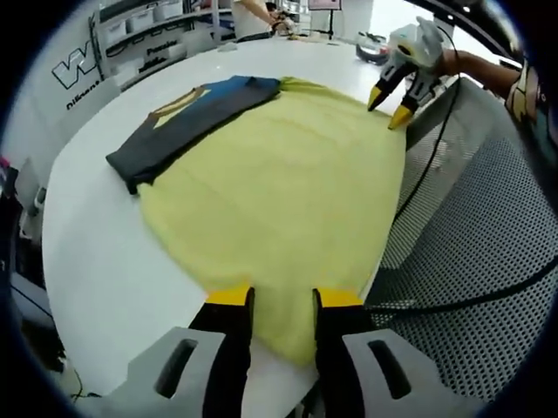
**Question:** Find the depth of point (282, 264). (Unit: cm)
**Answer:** Roughly 13.3 cm from the viewpoint.

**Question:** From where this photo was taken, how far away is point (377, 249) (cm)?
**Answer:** 14.0 cm.

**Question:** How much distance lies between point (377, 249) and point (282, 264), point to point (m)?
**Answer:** Roughly 0.082 m.

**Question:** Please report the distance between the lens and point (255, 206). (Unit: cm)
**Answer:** The camera is 15.7 cm from point (255, 206).

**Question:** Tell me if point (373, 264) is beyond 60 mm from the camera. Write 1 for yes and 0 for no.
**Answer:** 1

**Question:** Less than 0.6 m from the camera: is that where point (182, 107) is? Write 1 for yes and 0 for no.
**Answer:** 1

